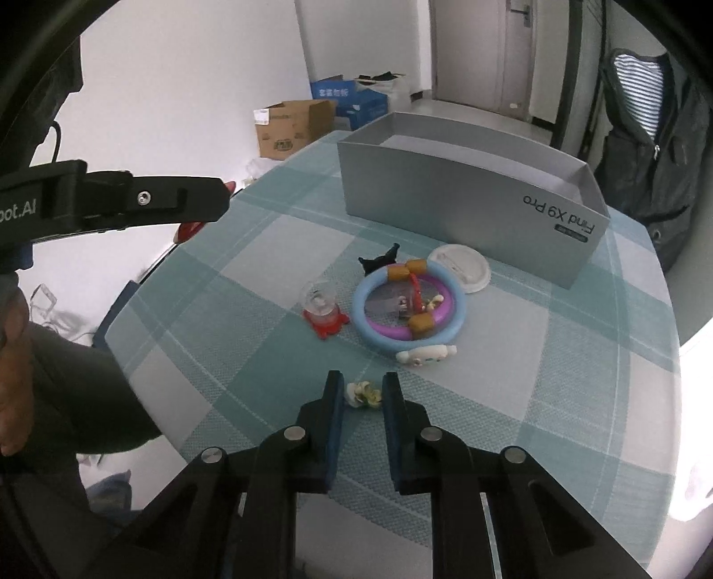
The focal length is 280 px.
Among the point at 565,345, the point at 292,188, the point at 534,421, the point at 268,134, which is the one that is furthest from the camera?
the point at 268,134

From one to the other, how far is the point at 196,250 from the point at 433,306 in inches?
7.90

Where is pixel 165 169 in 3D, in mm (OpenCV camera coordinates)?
(-674, -472, 661)

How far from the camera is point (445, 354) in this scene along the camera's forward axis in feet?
0.406

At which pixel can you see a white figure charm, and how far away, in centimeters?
[426,355], 12.2 centimeters

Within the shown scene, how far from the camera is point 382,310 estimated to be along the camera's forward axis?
0.141 metres

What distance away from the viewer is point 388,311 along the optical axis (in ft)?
0.460

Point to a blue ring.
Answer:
(410, 307)

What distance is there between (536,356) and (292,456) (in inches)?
5.19

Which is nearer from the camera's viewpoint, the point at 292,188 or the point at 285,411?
the point at 285,411

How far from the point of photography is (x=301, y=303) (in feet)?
0.537

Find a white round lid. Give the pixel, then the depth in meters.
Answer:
[461, 267], 0.166 meters

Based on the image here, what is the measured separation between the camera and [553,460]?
95mm

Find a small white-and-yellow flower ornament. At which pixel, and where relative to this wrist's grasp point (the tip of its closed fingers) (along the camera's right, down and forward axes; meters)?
(363,394), offset (-0.001, 0.003, -0.008)

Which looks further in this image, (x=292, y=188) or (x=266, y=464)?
(x=292, y=188)

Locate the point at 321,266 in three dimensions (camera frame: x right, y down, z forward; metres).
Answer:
(-0.028, -0.028, 0.180)

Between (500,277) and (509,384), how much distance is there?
73 millimetres

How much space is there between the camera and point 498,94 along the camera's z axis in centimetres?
151.9

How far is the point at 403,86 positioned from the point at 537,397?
1576 millimetres

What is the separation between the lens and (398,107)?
3.816ft

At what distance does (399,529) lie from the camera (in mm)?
89
